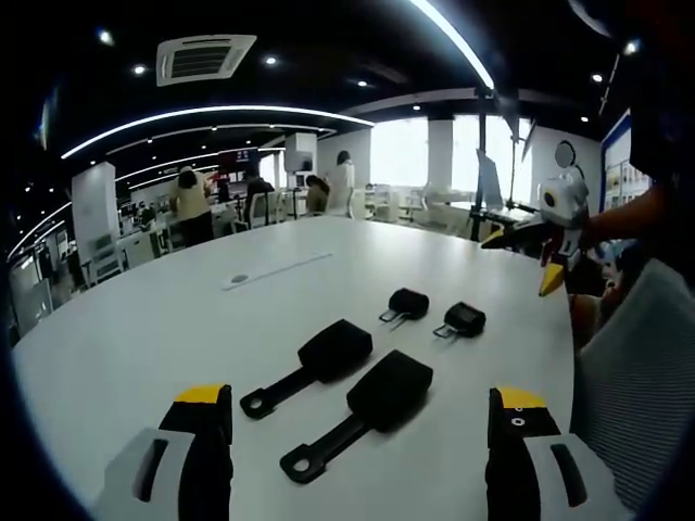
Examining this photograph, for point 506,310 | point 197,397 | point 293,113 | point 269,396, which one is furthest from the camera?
point 293,113

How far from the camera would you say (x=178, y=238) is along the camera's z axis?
1.875 meters

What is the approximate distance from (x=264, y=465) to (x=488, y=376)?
0.801 feet

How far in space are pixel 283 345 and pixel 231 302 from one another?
6.75 inches

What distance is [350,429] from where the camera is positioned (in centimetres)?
16.6

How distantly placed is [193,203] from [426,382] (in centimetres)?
252.3

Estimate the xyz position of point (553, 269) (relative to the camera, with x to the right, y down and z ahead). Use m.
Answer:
(0.277, -0.012, 0.237)

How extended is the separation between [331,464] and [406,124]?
509.6cm

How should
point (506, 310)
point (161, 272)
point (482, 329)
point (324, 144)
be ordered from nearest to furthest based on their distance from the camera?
point (482, 329), point (506, 310), point (161, 272), point (324, 144)

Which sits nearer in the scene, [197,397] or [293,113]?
[197,397]

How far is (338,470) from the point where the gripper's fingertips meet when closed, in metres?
0.096

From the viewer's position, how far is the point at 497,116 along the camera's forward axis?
99.53 inches

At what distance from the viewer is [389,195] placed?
163.05 inches

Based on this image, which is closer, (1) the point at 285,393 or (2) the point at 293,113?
(1) the point at 285,393

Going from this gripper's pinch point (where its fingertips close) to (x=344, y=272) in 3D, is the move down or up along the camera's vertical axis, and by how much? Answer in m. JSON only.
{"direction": "up", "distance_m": 0.070}

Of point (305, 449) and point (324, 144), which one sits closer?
point (305, 449)

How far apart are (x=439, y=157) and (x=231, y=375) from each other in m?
4.488

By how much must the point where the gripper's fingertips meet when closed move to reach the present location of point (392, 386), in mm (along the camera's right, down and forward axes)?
(27, 36, 67)

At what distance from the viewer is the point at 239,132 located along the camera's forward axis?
4.301m

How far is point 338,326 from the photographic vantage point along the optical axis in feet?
0.865

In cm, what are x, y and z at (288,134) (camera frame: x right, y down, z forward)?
(-180.1, -376.2, 493.3)

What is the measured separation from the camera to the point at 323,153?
5564 millimetres

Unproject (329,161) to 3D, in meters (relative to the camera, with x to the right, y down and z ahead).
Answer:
(-0.737, -3.101, 5.486)

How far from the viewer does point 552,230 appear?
0.261 m

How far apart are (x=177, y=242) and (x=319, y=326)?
2.468 m

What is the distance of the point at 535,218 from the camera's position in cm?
28.7

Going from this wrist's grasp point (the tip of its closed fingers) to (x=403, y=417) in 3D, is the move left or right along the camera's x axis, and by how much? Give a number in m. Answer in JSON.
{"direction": "right", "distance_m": 0.039}
